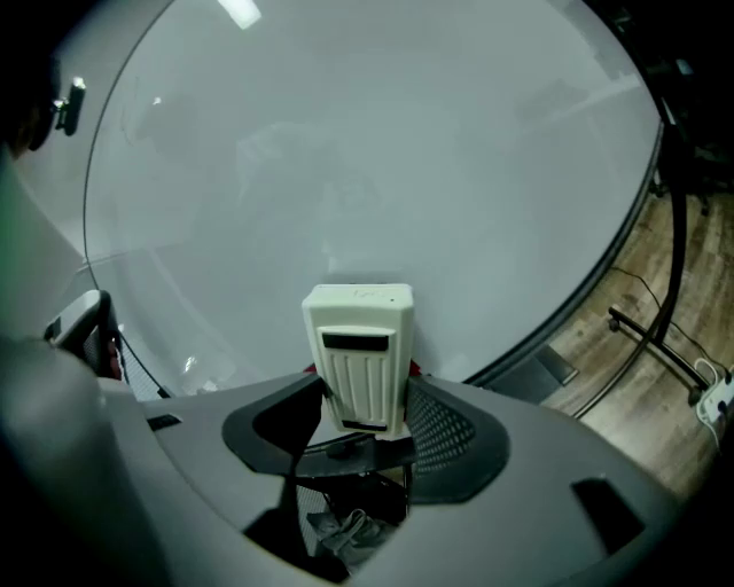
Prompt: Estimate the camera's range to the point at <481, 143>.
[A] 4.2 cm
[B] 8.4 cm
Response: B

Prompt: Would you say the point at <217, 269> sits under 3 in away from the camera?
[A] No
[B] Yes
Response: A

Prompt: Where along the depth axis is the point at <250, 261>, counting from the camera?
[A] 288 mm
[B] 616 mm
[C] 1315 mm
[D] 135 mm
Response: D

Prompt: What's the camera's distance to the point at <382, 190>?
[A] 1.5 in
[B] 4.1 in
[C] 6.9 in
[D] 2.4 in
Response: B

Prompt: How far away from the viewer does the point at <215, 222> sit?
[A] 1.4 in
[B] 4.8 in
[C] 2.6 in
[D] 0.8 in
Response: B

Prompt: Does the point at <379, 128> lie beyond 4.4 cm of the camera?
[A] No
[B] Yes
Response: B

